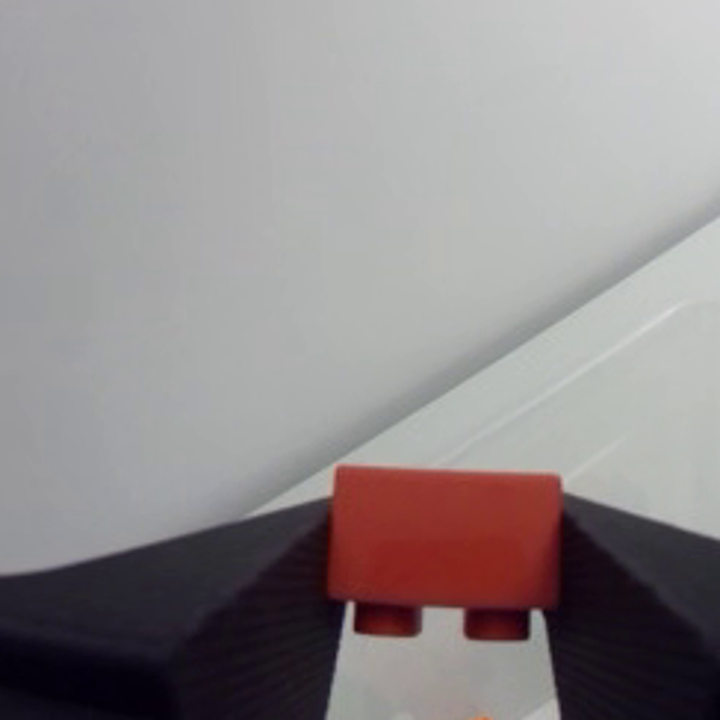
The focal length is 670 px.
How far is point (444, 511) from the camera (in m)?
0.089
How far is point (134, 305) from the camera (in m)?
0.411
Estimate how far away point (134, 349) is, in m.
0.422
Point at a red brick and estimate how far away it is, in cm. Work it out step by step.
Location: (447, 535)
Edges: (442, 605), (448, 469)
Size in the image = √((448 − 442)² + (605 − 469)²) = 136 px
True size ≈ 1.9 cm
Distance = focal length × true size / size in the image = 670 × 1.9 / 136 = 9.4 cm
